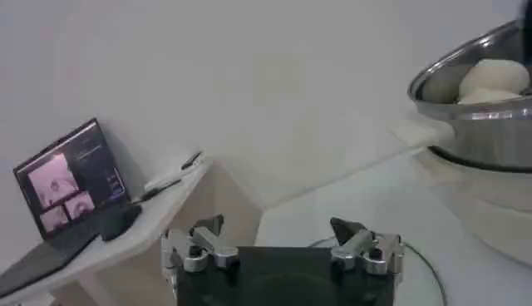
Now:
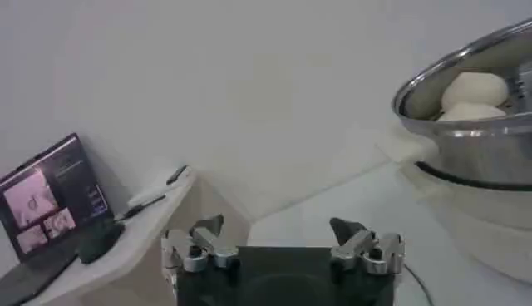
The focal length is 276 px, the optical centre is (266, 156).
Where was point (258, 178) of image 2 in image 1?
[270, 165]
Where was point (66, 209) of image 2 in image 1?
[86, 191]
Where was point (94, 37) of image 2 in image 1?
[114, 24]
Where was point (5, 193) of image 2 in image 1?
[29, 174]
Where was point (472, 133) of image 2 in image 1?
[490, 115]
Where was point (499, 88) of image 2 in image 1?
[520, 75]
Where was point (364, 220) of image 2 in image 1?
[376, 208]
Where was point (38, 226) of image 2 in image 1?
[60, 207]
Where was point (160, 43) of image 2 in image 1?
[178, 30]
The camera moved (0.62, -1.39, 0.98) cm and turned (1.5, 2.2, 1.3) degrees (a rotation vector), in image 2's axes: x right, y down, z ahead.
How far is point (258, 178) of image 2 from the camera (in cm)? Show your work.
Same point in image 1: (270, 165)
Lens distortion: small
With the camera's turn undone = (270, 165) rotated by (-1.5, -2.2, -1.3) degrees = (260, 172)
Parallax in y = 172 - 178 = -6 px, too small to triangulate
Depth ≈ 72.5 cm
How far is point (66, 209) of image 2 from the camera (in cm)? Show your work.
Same point in image 1: (86, 191)
Lens distortion: small
With the camera's turn undone = (86, 191) rotated by (-1.5, -2.2, -1.3) degrees = (71, 204)
Parallax in x = 71 - 66 = 5 px, too small to triangulate
Depth ≈ 76.1 cm
